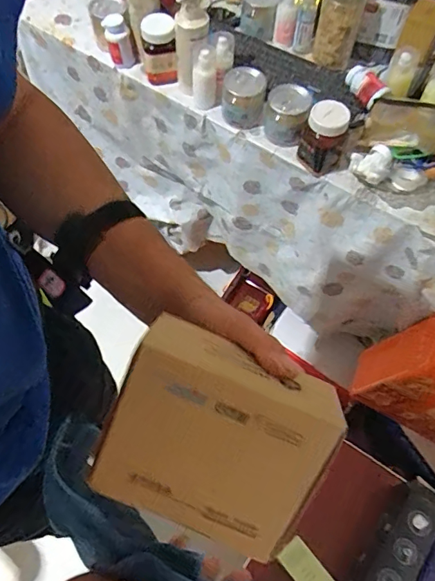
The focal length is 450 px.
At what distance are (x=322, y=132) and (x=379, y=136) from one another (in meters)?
0.125

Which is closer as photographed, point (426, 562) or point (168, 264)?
point (168, 264)

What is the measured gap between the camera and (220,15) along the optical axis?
3.436 feet

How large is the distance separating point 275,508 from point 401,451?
970mm

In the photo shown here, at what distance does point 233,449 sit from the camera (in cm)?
29.9

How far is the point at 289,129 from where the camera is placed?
0.830m

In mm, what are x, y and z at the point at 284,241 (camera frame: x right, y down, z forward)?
(155, -113, 1045)

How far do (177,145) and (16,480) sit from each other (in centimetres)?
77.7

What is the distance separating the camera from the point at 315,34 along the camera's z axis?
0.922 metres

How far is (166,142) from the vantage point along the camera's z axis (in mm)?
1046

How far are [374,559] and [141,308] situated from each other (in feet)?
1.757

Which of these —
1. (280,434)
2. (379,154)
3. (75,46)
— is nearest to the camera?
(280,434)

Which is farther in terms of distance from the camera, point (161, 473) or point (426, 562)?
point (426, 562)

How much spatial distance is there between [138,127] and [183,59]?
0.233m

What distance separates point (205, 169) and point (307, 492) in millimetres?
837

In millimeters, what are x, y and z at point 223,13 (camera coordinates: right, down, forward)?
(14, -638, 1043)

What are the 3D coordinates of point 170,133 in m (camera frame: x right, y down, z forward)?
(-0.104, -0.351, 1.006)

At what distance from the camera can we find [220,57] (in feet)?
2.813

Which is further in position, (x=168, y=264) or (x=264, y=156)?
(x=264, y=156)

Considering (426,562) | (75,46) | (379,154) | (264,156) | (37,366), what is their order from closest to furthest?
(37,366) → (426,562) → (379,154) → (264,156) → (75,46)

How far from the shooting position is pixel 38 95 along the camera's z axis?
40.4cm

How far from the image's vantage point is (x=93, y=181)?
0.401 m

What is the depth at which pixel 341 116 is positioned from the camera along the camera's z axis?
74.1 centimetres
